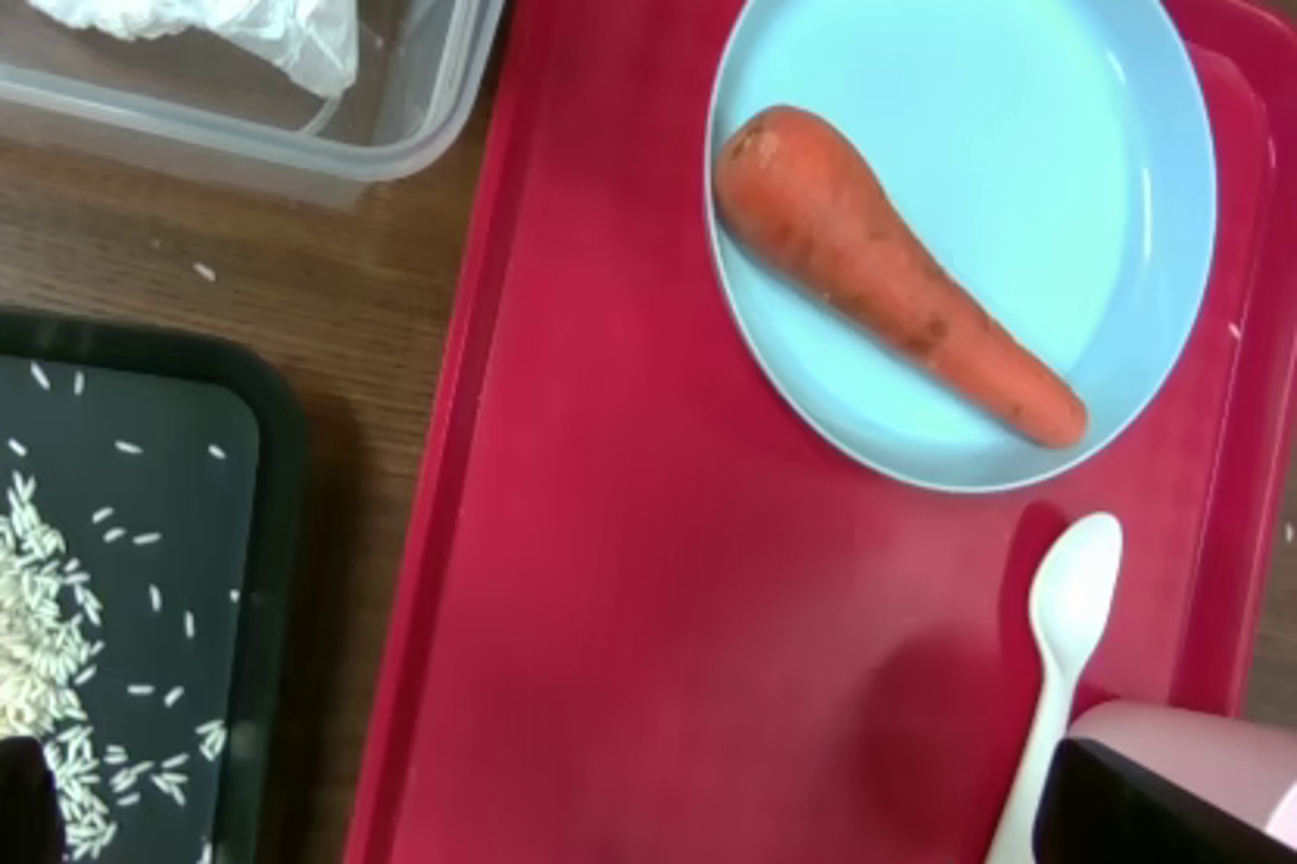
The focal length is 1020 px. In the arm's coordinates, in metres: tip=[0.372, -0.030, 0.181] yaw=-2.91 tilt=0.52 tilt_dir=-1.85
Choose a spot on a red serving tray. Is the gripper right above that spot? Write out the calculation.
Red serving tray: at (712, 669)
Where the gripper would land: (364, 549)
Offset right in the picture: about 0.104 m
Offset up in the picture: about -0.038 m
Picture right, in the arm's axes = (cos(yaw), sin(yaw)) = (cos(-2.91), sin(-2.91)) = (-0.973, -0.230)
Picture up, in the arm's axes = (-sin(yaw), cos(yaw)) = (0.230, -0.973)
Move = offset right * picture right + offset up * picture up = 0.104 * (-0.973, -0.230) + (-0.038) * (0.230, -0.973) = (-0.110, 0.013) m
New position = tip + move = (0.372, -0.030) + (-0.110, 0.013) = (0.262, -0.017) m
Distance to move = sqrt((-0.110)^2 + 0.013^2) = 0.111 m
Lined up (within 0.02 m)? 0.111 >= 0.02, so no
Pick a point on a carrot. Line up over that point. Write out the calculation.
Carrot: at (809, 210)
Where the gripper would land: (364, 549)
Offset right in the picture: about 0.112 m
Offset up in the picture: about 0.093 m
Picture right, in the arm's axes = (cos(yaw), sin(yaw)) = (cos(-2.91), sin(-2.91)) = (-0.973, -0.230)
Picture up, in the arm's axes = (-sin(yaw), cos(yaw)) = (0.230, -0.973)
Move = offset right * picture right + offset up * picture up = 0.112 * (-0.973, -0.230) + 0.093 * (0.230, -0.973) = (-0.088, -0.116) m
New position = tip + move = (0.372, -0.030) + (-0.088, -0.116) = (0.284, -0.146) m
Distance to move = sqrt((-0.088)^2 + (-0.116)^2) = 0.146 m
Lined up to begin with (within 0.02 m)? 0.146 >= 0.02, so no
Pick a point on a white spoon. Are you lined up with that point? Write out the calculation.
White spoon: at (1070, 597)
Where the gripper would land: (364, 549)
Offset right in the picture: about 0.229 m
Offset up in the picture: about -0.020 m
Picture right, in the arm's axes = (cos(yaw), sin(yaw)) = (cos(-2.91), sin(-2.91)) = (-0.973, -0.230)
Picture up, in the arm's axes = (-sin(yaw), cos(yaw)) = (0.230, -0.973)
Move = offset right * picture right + offset up * picture up = 0.229 * (-0.973, -0.230) + (-0.020) * (0.230, -0.973) = (-0.227, -0.033) m
New position = tip + move = (0.372, -0.030) + (-0.227, -0.033) = (0.145, -0.063) m
Distance to move = sqrt((-0.227)^2 + (-0.033)^2) = 0.229 m
Lined up (within 0.02 m)? 0.229 >= 0.02, so no
